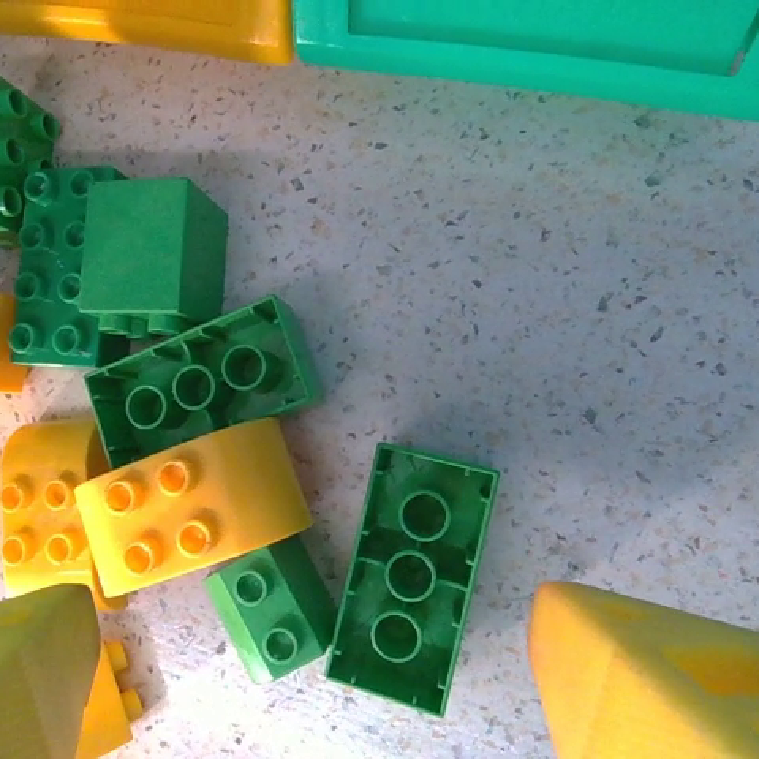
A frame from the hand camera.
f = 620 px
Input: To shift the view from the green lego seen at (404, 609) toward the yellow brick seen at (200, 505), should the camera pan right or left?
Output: left
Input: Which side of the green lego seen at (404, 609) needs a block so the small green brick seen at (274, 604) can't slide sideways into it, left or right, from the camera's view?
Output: left
